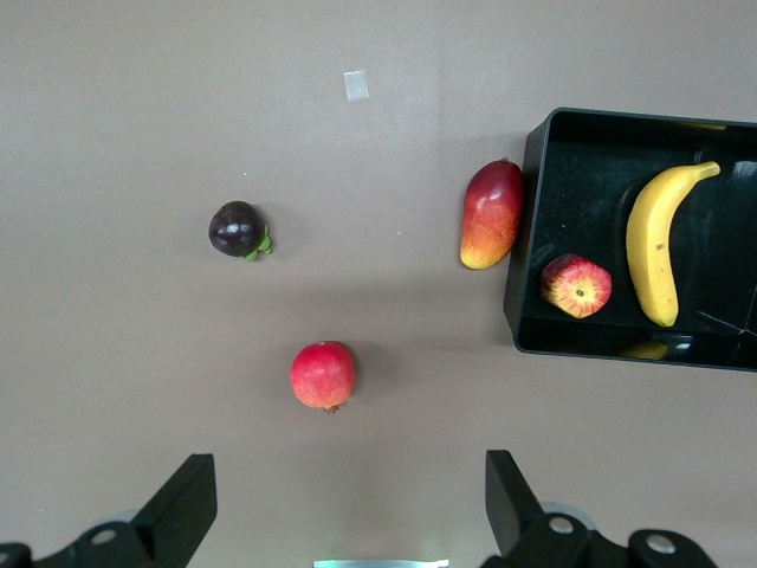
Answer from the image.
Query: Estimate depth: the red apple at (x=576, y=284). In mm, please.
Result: Looks like 494 mm.
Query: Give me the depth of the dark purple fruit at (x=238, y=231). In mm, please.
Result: Maybe 496 mm.
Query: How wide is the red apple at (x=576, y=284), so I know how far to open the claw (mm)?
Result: roughly 76 mm
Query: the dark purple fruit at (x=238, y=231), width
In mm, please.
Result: Looks like 61 mm.
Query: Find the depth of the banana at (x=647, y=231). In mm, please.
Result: Its depth is about 503 mm.
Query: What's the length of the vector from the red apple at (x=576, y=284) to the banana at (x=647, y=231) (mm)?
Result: The distance is about 102 mm.
